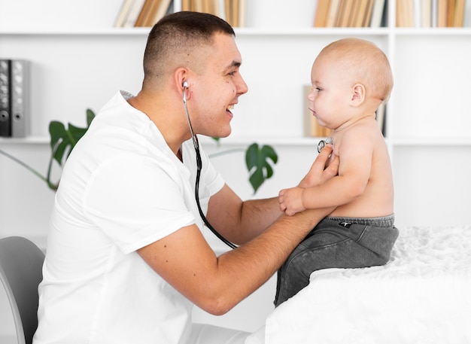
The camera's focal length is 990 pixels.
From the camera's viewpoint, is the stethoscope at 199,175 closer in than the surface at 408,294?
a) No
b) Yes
a
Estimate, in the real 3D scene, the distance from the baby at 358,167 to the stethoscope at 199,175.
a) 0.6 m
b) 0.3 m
b
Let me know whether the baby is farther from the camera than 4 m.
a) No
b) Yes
a
